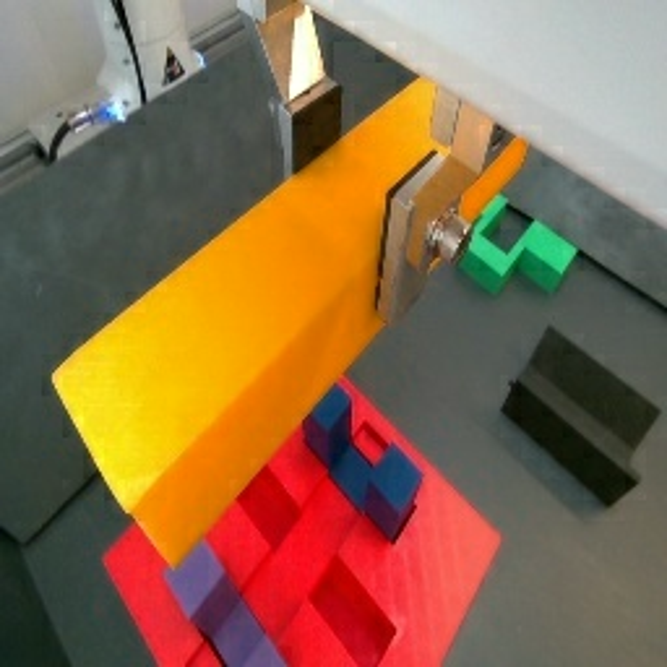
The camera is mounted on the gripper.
the green block at pixel [511, 254] z-depth (cm):
50.9
the spot at pixel [483, 56] camera range (cm):
6.0
more distant: the spot at pixel [522, 251] or the yellow bar at pixel [248, 326]:
spot at pixel [522, 251]
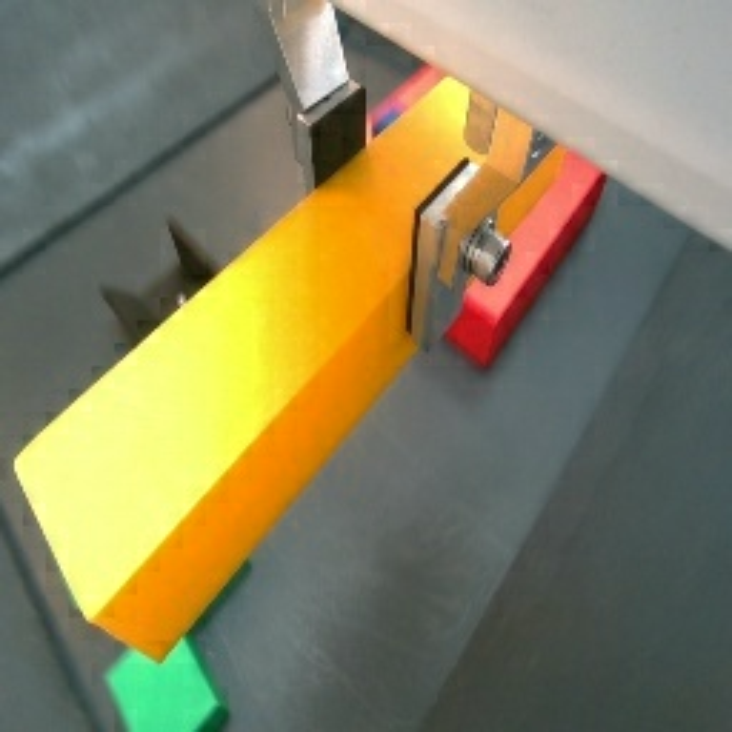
the spot at pixel [27, 684] z-depth (cm):
28.7
the bar at pixel [530, 258] camera range (cm):
39.0
more distant: the spot at pixel [230, 436] or the spot at pixel [416, 604]:
spot at pixel [416, 604]
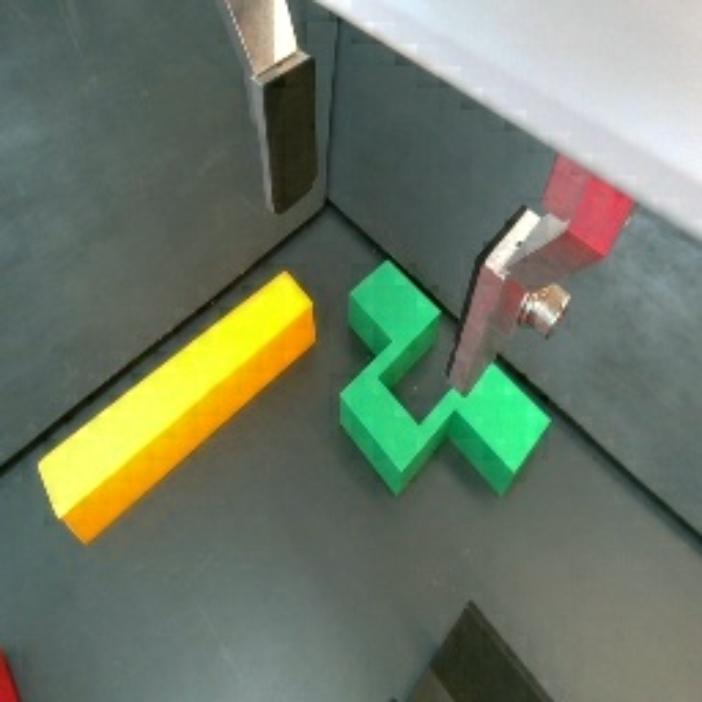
the spot at pixel [234, 558] z-depth (cm):
28.2
the green notched block at pixel [388, 431] camera range (cm):
29.2
more distant: the spot at pixel [253, 50] or the spot at pixel [527, 442]:
spot at pixel [527, 442]
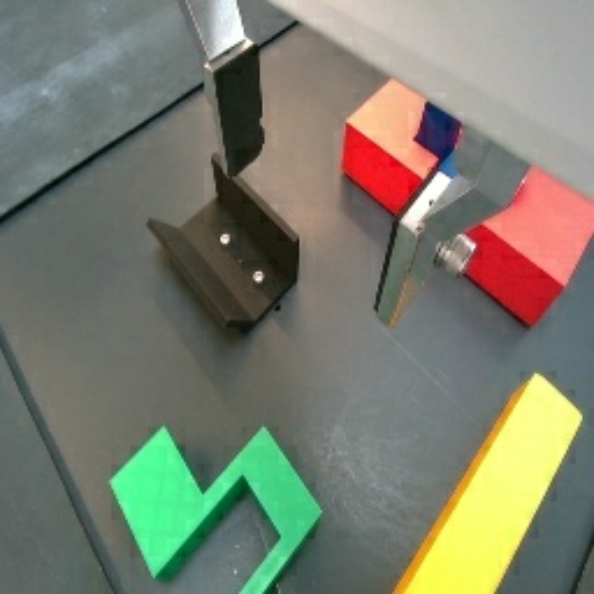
the spot at pixel [249, 100] z-depth (cm):
16.4
the dark fixture at pixel [228, 256] camera range (cm):
36.5
more distant: the spot at pixel [186, 314] or the spot at pixel [544, 502]:
spot at pixel [186, 314]
